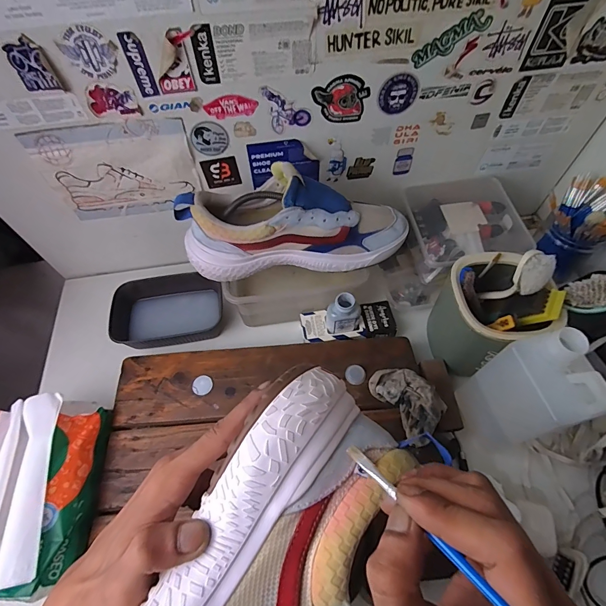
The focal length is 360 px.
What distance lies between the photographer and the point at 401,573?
152 mm

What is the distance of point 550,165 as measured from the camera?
1.973 ft

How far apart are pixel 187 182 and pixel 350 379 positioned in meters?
0.363

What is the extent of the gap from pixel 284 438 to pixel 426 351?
0.402 m

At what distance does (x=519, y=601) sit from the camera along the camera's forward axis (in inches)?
5.37

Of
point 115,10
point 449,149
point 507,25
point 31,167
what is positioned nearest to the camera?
point 115,10

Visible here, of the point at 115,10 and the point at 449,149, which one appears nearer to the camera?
the point at 115,10

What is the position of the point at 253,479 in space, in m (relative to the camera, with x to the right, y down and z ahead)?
(-0.028, 0.098, 0.198)

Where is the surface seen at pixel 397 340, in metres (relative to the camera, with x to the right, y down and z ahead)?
(0.138, 0.055, 0.522)

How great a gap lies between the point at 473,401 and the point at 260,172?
1.399ft

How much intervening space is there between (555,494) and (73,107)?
0.748 metres

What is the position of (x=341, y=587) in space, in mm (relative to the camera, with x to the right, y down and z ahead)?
(21, 153, 192)

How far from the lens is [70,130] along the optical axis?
433mm

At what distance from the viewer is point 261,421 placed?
0.686 ft

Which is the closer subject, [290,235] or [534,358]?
[534,358]

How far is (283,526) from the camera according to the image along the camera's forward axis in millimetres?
199

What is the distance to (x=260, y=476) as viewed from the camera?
0.199 meters

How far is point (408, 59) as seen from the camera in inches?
16.46

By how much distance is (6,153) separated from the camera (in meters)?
0.441

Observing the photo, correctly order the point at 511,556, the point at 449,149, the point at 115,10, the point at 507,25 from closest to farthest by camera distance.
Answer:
the point at 511,556, the point at 115,10, the point at 507,25, the point at 449,149

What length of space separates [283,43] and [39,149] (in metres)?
0.324

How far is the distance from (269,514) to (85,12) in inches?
17.95

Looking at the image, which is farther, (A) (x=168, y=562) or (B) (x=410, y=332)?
(B) (x=410, y=332)
